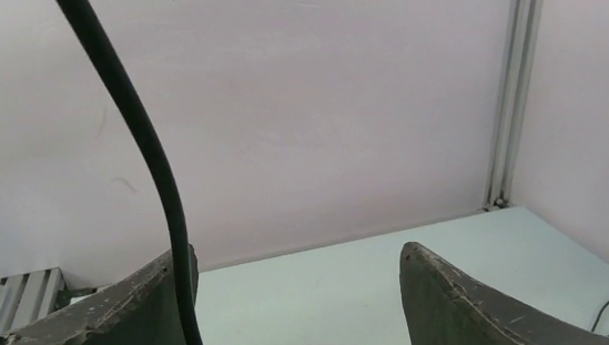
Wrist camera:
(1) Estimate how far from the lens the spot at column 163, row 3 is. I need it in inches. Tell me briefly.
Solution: Depth: 23.3 inches.
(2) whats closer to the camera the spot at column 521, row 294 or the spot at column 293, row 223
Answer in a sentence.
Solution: It's the spot at column 521, row 294.
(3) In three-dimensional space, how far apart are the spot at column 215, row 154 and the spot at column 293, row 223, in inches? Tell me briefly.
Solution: Close to 6.8 inches.
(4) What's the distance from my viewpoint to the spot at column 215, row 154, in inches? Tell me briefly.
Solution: 27.0 inches or so.
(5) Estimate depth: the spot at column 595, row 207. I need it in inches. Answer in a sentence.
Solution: It's about 25.8 inches away.
